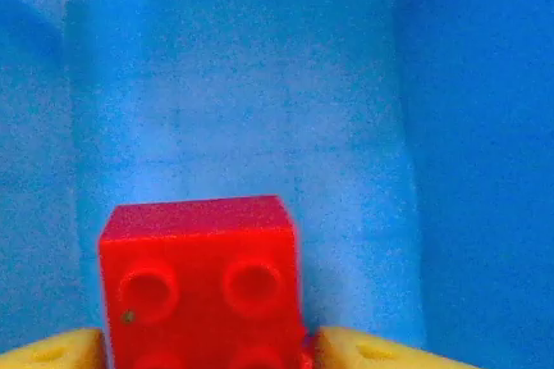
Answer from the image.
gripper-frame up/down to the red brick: up: 8 mm
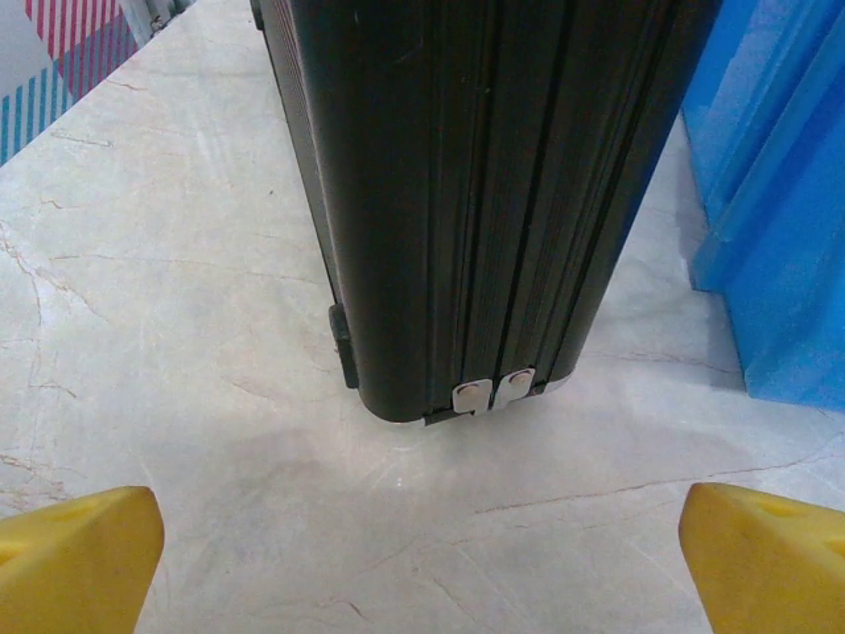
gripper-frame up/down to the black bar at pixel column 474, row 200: up: 52 mm
